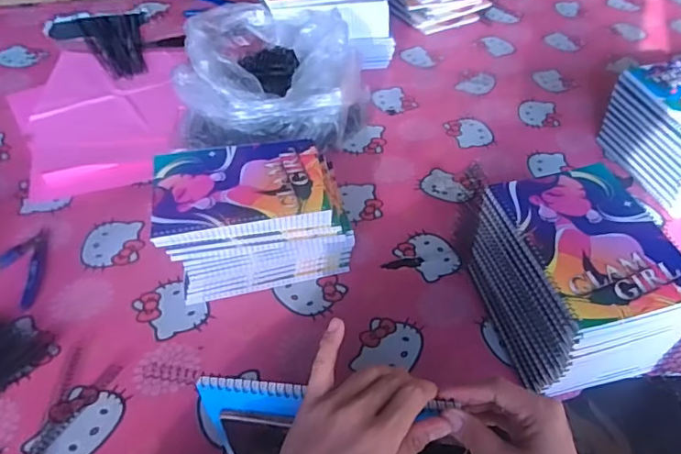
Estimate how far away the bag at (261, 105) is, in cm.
83.0
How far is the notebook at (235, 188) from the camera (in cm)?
63.7
